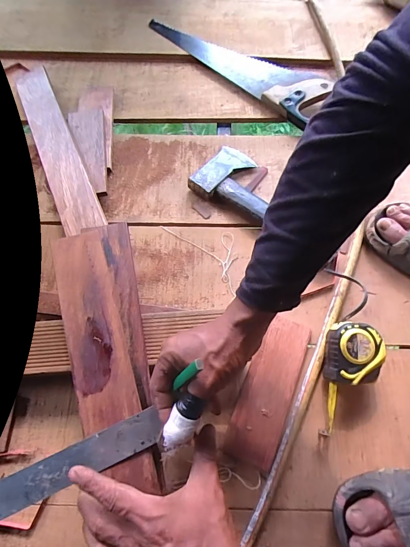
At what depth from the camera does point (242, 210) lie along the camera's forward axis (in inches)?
21.07

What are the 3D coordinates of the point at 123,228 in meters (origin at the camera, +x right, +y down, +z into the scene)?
(-0.116, -0.063, 0.459)

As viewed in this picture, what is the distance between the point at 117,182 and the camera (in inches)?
22.63

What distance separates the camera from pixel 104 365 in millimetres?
378

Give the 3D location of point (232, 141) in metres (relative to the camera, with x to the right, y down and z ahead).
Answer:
(0.050, -0.245, 0.605)

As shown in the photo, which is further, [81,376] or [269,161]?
[269,161]

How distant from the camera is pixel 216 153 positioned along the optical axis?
1.970 ft

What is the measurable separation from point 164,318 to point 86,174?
28.4 centimetres

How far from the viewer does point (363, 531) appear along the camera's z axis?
357 mm

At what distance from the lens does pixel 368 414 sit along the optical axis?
432mm

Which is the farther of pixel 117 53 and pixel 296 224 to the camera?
pixel 117 53

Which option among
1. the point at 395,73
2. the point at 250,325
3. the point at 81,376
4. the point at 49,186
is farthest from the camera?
the point at 49,186

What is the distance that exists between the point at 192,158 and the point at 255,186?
12.8 centimetres

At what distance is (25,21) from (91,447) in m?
0.893

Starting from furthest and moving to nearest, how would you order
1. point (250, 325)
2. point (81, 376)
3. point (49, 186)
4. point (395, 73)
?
point (49, 186) > point (81, 376) > point (250, 325) > point (395, 73)

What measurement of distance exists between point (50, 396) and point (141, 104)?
0.552m

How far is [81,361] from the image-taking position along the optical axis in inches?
14.83

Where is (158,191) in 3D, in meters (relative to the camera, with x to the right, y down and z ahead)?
(-0.081, -0.141, 0.564)

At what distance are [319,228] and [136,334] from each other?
10.00 inches

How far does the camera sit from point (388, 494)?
36.2 cm

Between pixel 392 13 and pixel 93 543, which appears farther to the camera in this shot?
pixel 392 13

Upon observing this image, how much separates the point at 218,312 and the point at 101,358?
0.153 meters

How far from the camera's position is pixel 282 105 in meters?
0.611
